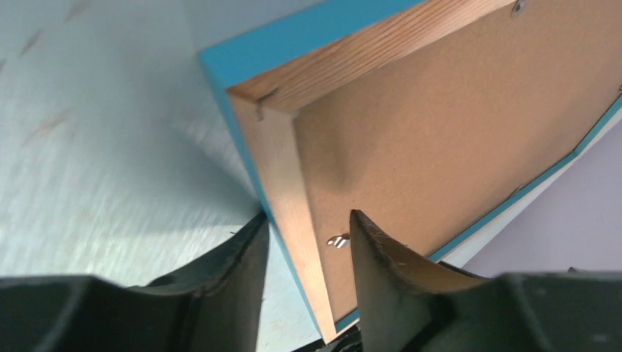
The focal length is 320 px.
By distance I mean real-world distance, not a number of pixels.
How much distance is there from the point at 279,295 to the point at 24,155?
0.184 m

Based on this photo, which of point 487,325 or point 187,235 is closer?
point 487,325

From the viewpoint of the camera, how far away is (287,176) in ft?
0.440

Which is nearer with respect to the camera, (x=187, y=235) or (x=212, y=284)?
(x=212, y=284)

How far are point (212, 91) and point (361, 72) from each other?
0.055m

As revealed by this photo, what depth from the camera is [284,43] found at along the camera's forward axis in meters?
0.092

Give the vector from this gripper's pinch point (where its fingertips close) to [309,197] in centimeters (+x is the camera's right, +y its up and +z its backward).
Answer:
(0.0, 0.8, -0.4)

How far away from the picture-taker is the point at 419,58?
0.436 ft

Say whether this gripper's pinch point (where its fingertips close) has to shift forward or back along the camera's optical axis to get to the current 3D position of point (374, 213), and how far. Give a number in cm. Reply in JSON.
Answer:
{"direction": "forward", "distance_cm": 5.8}

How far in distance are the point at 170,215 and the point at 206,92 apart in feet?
0.170

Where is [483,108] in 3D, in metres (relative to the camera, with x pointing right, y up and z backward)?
(0.109, 0.044, -0.200)

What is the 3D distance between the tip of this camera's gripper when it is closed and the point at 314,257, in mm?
58

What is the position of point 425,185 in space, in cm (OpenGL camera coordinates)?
(8.1, -0.6, -22.6)

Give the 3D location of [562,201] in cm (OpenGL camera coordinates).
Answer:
(50.9, -4.8, -63.4)

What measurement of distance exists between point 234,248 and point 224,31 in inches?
2.40

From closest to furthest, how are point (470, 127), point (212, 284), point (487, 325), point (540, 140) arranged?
1. point (487, 325)
2. point (212, 284)
3. point (470, 127)
4. point (540, 140)

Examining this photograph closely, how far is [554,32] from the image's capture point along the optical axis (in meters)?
0.187

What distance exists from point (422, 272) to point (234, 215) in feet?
0.292

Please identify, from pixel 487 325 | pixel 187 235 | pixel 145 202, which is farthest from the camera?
pixel 187 235

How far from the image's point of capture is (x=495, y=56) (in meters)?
0.167

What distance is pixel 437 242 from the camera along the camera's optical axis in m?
0.351

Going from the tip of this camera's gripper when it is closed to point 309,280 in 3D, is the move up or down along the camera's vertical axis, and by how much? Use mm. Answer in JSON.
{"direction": "down", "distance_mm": 54}

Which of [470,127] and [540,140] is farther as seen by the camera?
[540,140]

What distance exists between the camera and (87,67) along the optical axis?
0.238 feet

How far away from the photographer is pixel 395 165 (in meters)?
0.184

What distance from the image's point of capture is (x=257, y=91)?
0.094 metres

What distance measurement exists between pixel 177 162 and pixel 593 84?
14.86 inches
